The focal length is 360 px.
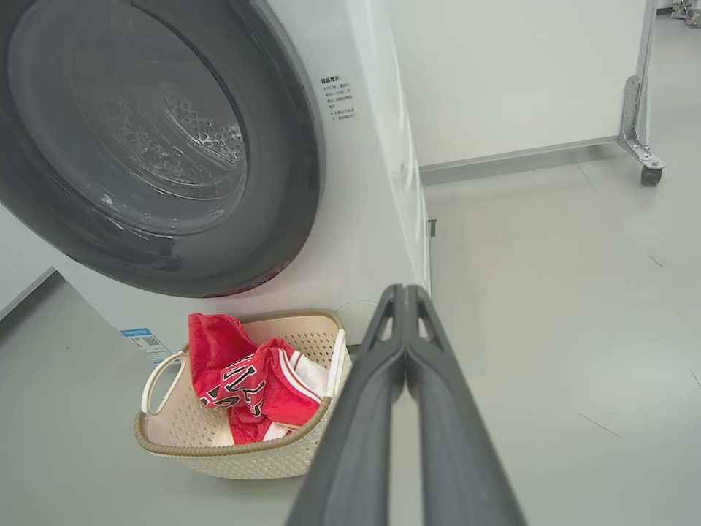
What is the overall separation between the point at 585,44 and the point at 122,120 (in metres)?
0.96

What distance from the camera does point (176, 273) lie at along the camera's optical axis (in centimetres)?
53.5

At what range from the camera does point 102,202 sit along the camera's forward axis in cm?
54.0

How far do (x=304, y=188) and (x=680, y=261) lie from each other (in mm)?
724

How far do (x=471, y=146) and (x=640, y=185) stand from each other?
0.45 meters

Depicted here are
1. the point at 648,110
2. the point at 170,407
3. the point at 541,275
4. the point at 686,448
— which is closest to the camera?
the point at 686,448

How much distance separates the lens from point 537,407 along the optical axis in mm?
500

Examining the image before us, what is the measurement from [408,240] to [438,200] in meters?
0.57

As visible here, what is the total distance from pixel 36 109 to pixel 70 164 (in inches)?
2.90

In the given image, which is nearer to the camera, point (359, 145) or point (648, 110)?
point (359, 145)

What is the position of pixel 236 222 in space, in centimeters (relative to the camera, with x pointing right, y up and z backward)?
(-14.8, 5.3, -49.1)

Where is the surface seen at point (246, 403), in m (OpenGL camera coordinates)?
(-0.162, -0.220, -0.581)

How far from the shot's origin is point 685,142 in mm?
924

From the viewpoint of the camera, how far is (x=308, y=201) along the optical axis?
0.43 meters

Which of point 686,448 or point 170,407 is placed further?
point 170,407

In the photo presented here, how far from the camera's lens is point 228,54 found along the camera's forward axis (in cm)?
35.6

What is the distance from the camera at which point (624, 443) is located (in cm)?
42.6

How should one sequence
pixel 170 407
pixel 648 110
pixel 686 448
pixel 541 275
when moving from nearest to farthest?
pixel 686 448 < pixel 170 407 < pixel 541 275 < pixel 648 110

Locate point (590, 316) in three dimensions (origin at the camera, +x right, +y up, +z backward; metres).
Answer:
(0.422, -0.095, -0.593)

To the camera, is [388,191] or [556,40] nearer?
[388,191]

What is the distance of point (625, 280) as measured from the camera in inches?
24.74

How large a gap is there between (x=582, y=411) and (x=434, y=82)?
81.0 centimetres

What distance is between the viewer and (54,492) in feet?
2.09
